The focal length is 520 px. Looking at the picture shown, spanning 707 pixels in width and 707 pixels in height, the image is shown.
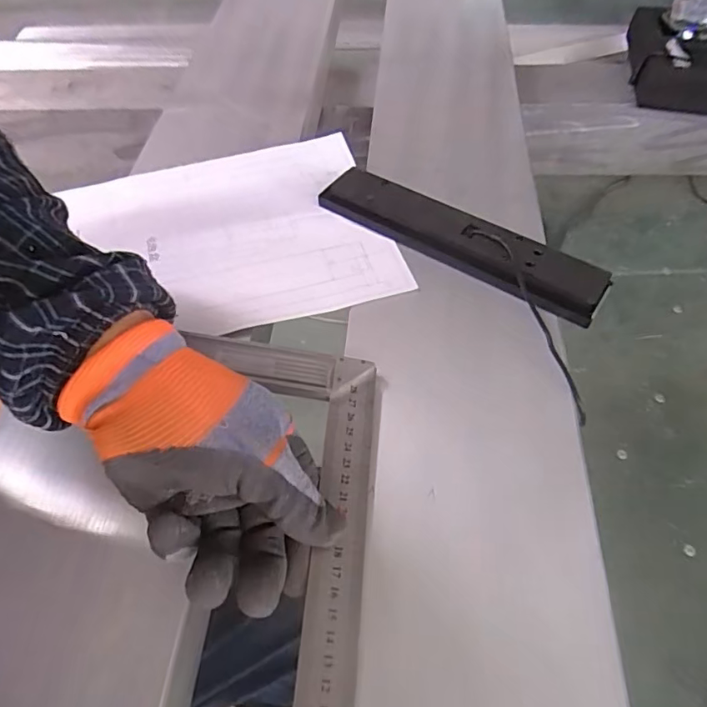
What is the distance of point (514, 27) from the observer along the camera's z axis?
5.454 feet

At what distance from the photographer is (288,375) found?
12.94 inches

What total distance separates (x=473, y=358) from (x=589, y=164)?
476mm

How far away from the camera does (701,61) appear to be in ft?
1.977

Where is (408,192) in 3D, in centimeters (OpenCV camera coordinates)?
(4.4, -13.0, 42.2)

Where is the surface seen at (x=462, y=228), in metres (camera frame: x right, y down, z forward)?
(0.083, -0.096, 0.398)

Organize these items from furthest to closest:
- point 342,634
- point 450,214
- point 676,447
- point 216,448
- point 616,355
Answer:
1. point 616,355
2. point 676,447
3. point 450,214
4. point 342,634
5. point 216,448

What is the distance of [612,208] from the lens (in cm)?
132.2

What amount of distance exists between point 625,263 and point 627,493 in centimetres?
55.4

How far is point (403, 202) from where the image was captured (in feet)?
1.369

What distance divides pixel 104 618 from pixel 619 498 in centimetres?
83.5

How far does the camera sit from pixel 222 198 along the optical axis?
45.3cm

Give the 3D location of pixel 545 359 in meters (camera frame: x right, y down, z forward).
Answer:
(0.128, 0.004, 0.348)

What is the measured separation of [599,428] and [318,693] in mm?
844

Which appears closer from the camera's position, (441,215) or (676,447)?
(441,215)

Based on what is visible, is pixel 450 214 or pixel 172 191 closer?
pixel 450 214

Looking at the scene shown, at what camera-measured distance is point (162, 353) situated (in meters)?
0.244

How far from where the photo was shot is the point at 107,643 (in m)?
0.273

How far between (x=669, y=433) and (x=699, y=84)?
60.3cm

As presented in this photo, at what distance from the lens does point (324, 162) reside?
474mm

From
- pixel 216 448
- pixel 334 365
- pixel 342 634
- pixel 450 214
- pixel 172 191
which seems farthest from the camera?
pixel 172 191

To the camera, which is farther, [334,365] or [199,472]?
[334,365]

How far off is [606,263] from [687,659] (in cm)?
77.9
